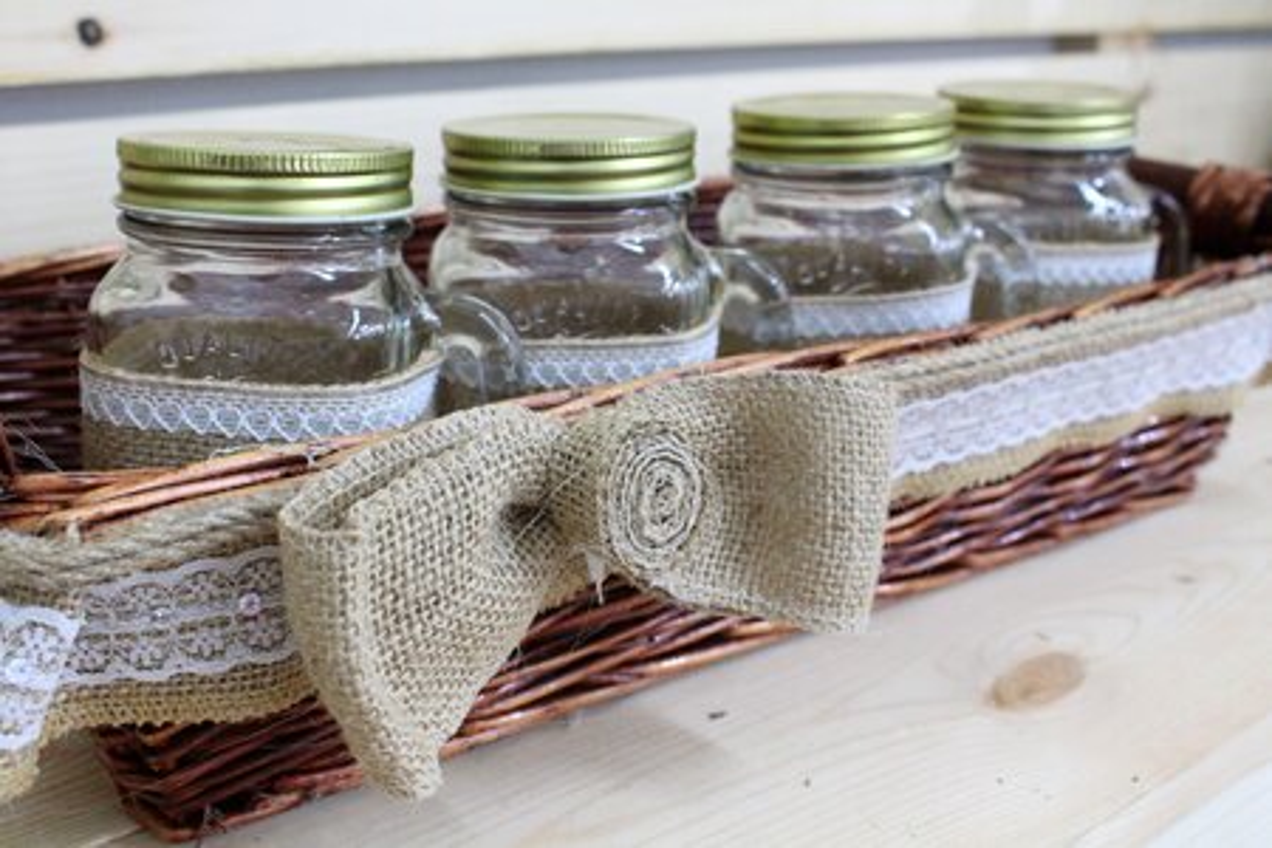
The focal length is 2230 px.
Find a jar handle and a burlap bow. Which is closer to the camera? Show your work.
Jar handle: at (476, 351), depth ≈ 59.4 cm
Burlap bow: at (575, 521), depth ≈ 51.5 cm
Comparison: 51.5 < 59.4
Closer to the camera: burlap bow
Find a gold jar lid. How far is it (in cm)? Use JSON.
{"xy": [264, 176], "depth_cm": 52.0}
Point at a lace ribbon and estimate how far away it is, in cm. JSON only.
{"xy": [255, 402], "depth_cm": 53.4}
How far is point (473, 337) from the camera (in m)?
0.594
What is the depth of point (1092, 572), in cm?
70.4
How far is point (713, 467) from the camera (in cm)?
53.8
